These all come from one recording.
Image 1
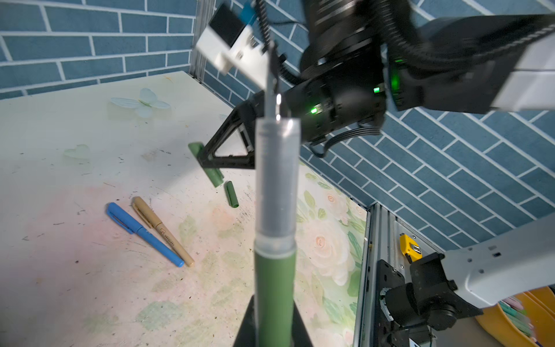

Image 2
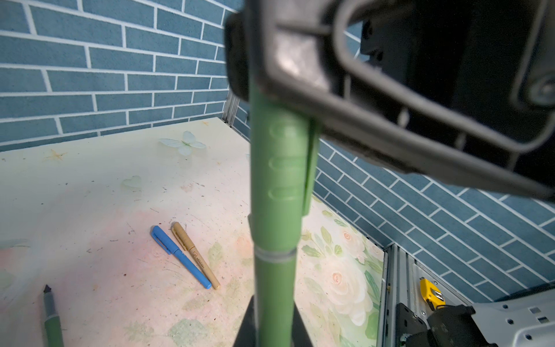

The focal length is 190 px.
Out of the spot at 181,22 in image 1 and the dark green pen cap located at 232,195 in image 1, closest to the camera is the dark green pen cap located at 232,195 in image 1.
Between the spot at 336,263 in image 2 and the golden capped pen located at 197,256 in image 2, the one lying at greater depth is the spot at 336,263 in image 2.
